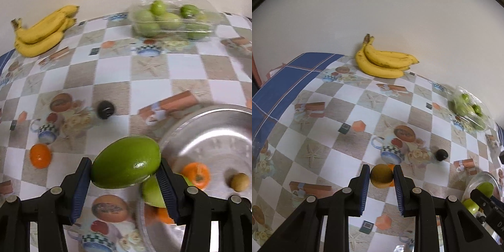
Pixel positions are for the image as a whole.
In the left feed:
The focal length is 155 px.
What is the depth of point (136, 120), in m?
0.23
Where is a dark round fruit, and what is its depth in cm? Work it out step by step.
Location: (106, 109)
Edges: (96, 115), (113, 103)
Size in the image = √((113 - 96)² + (115 - 103)²) = 21 px
Actual size ≈ 2.9 cm
Depth = focal length × actual size / size in the image = 155 × 2.9 / 21 = 21.4 cm
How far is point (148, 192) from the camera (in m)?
0.14
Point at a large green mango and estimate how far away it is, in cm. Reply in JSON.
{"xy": [126, 162], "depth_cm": 9.6}
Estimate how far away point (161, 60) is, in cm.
25.8
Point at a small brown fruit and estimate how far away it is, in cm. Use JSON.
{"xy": [239, 182], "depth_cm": 14.0}
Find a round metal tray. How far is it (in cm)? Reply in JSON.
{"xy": [231, 129], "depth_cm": 18.0}
